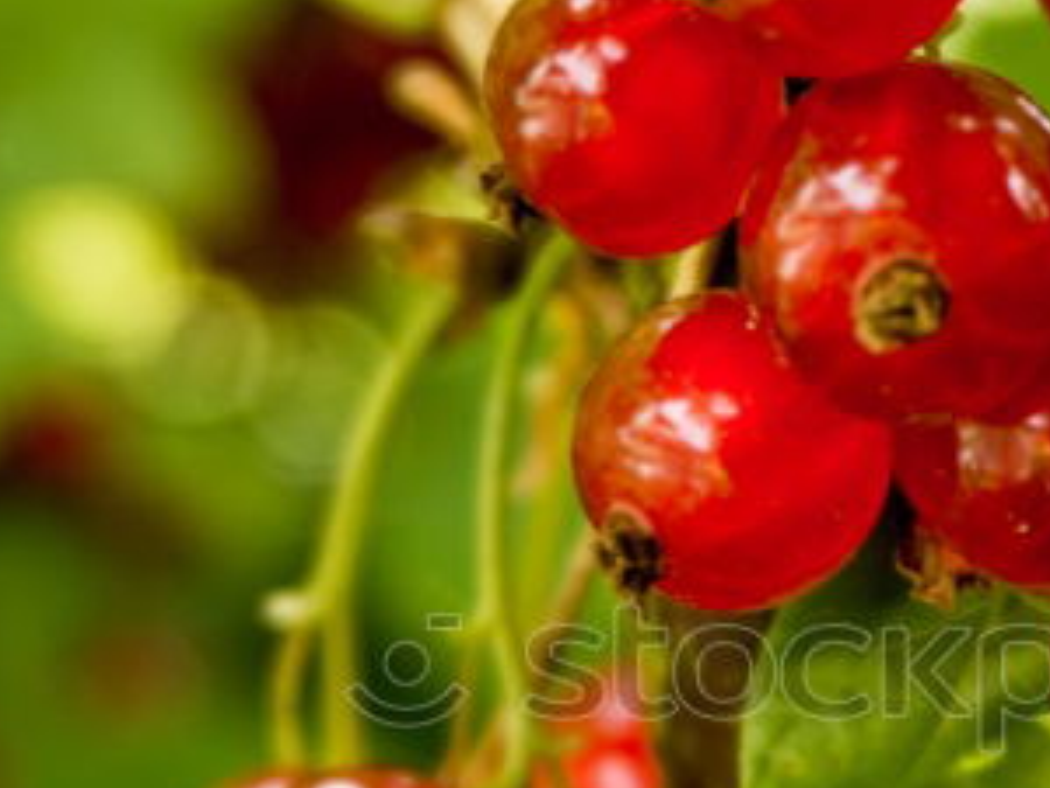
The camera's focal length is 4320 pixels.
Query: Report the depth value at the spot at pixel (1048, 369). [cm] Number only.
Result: 11.3
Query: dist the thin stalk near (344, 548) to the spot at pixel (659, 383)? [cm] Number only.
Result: 2.2
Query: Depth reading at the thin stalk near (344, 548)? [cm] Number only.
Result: 13.1
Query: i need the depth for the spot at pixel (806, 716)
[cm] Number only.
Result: 11.5
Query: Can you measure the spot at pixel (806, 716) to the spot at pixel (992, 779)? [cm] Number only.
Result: 0.6
